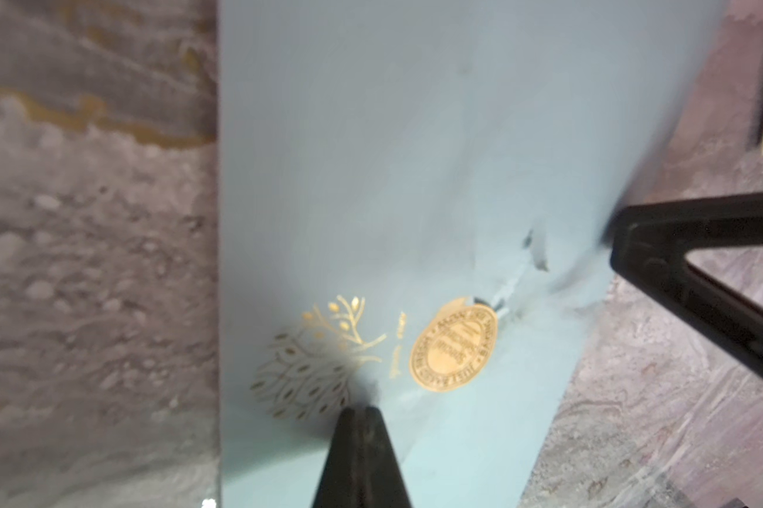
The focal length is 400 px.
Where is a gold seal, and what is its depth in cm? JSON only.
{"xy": [453, 346], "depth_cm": 10.0}
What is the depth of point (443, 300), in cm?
9.2
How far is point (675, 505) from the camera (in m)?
0.27
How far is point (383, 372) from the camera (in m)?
0.09
